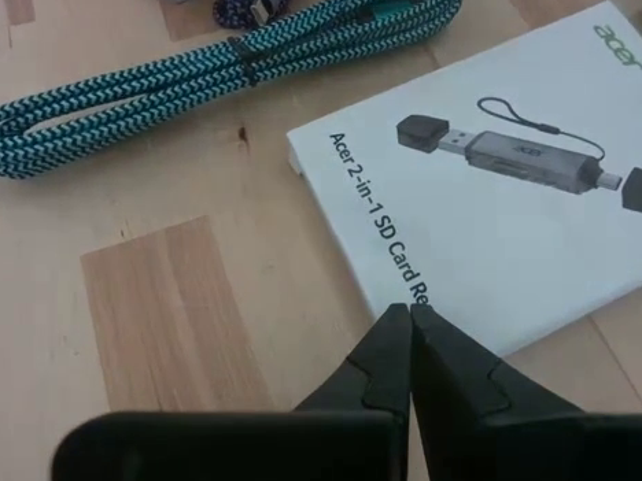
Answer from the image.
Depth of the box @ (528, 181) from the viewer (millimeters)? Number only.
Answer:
114
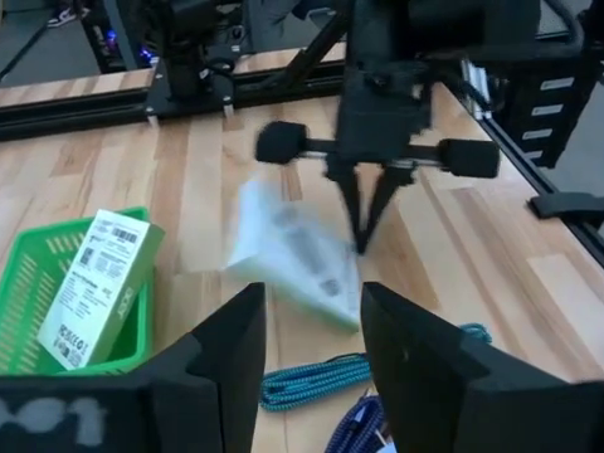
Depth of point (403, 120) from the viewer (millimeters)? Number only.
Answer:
266
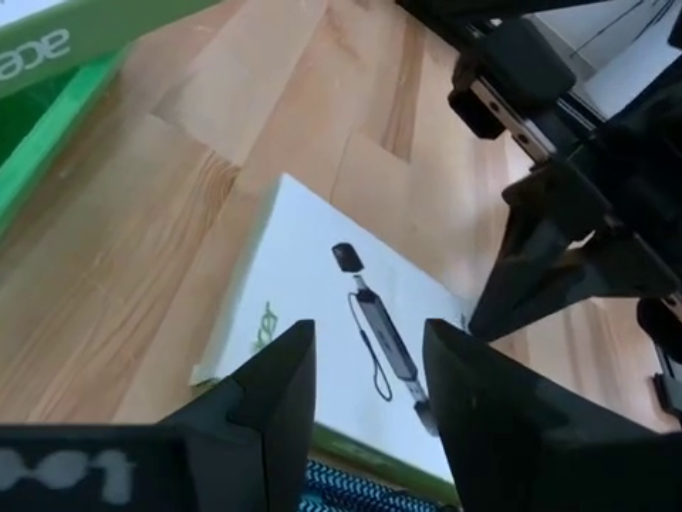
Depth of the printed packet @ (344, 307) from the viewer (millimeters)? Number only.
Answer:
171
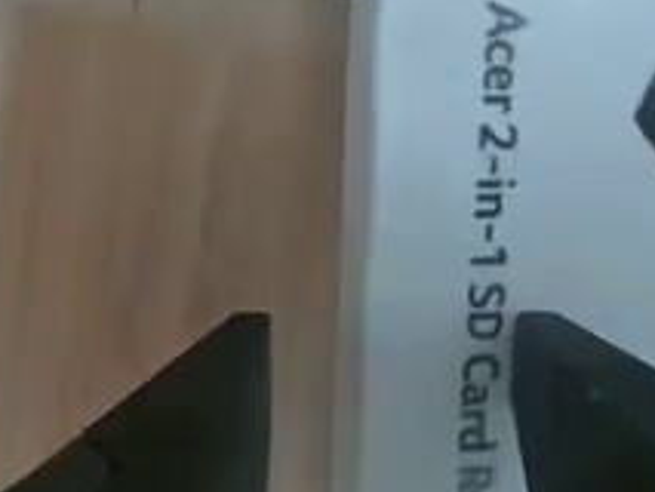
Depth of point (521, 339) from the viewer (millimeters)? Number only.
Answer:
107
